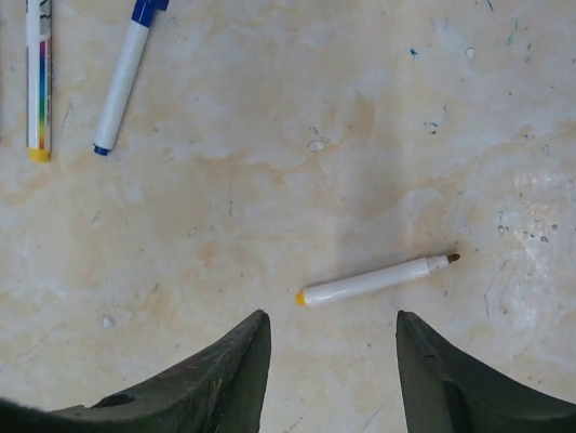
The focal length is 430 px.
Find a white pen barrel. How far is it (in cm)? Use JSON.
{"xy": [131, 54], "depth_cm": 21.7}
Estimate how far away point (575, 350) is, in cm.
21.5
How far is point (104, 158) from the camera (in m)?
0.237
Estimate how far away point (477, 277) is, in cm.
21.5
